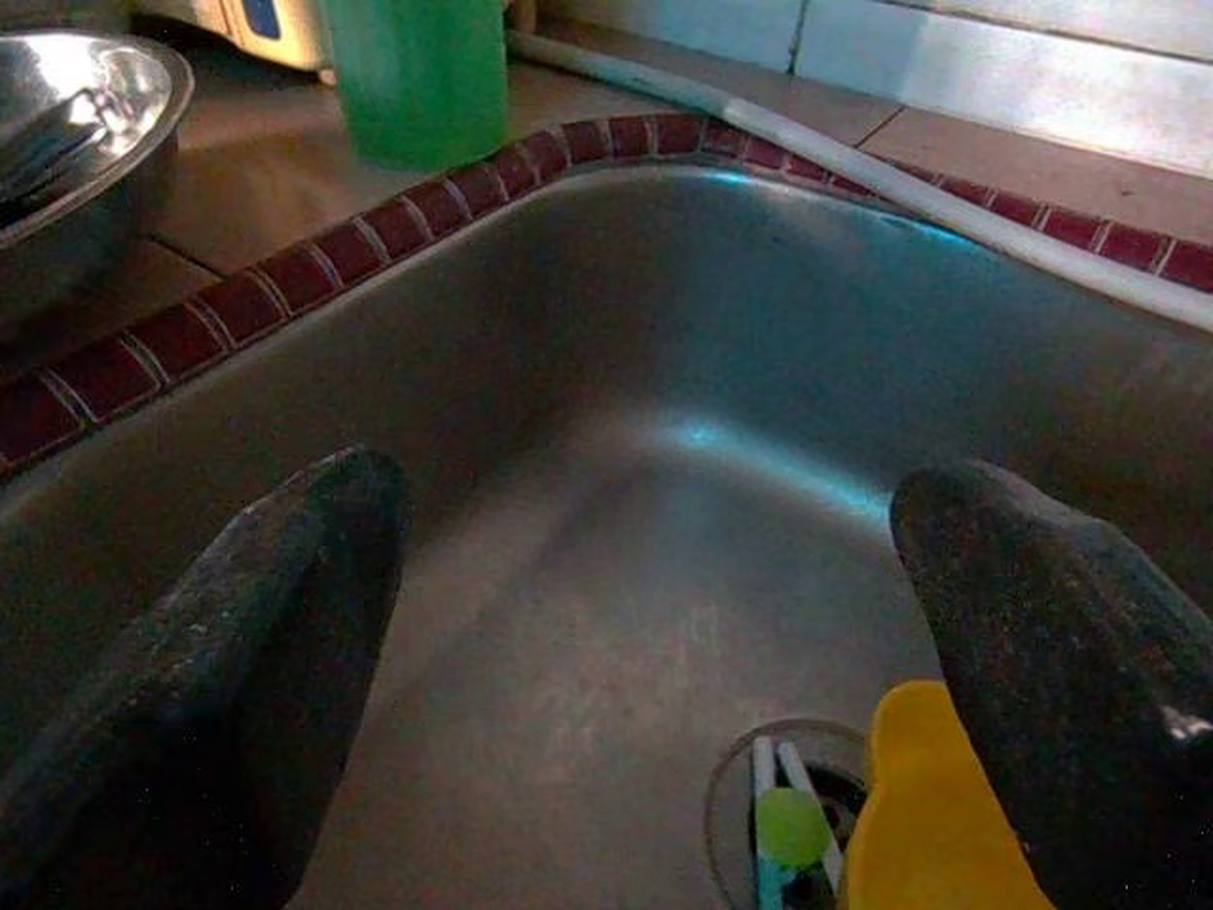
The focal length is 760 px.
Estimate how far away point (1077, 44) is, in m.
0.295
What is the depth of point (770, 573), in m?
0.334
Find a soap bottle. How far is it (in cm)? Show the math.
Location: (419, 61)
Endpoints: (338, 84), (505, 84)
Size in pixels = 505 - 338 = 167 px
Physical size ~ 5.9 cm
Depth = focal length * physical size / size in pixels = 760 * 5.9 / 167 = 26.9 cm
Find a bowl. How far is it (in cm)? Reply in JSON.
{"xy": [78, 86], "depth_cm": 24.1}
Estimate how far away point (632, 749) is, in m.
0.284
